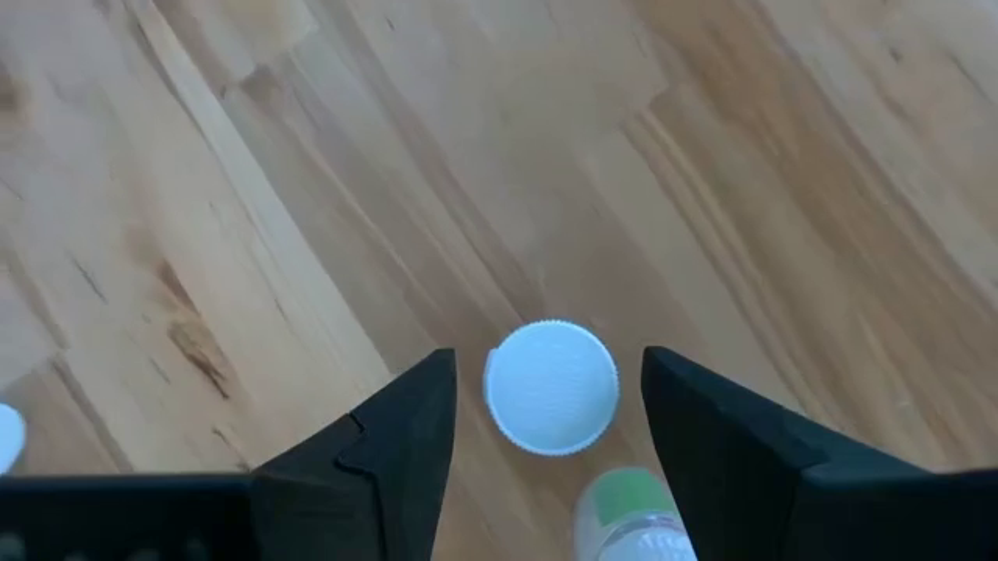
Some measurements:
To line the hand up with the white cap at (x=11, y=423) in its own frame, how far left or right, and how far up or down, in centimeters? Shift 17.7 centimeters left and 4.7 centimeters down.
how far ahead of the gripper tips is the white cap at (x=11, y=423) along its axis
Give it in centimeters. Roughly 4.3 centimeters.
